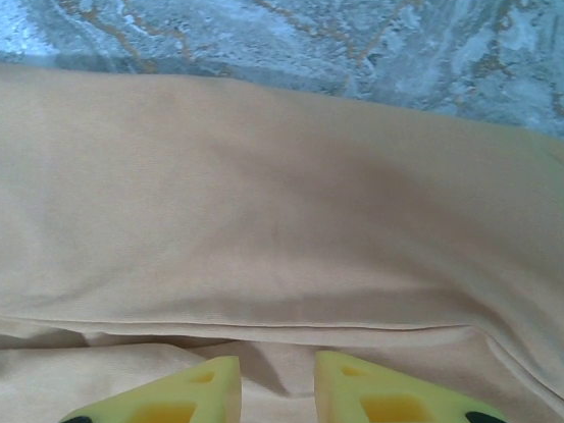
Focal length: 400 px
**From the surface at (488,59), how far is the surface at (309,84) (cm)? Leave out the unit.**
6.0

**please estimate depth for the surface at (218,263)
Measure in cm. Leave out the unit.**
14.6

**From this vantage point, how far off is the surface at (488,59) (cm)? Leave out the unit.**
13.6

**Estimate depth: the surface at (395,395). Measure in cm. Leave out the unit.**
7.1

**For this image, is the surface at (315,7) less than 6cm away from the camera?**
No.

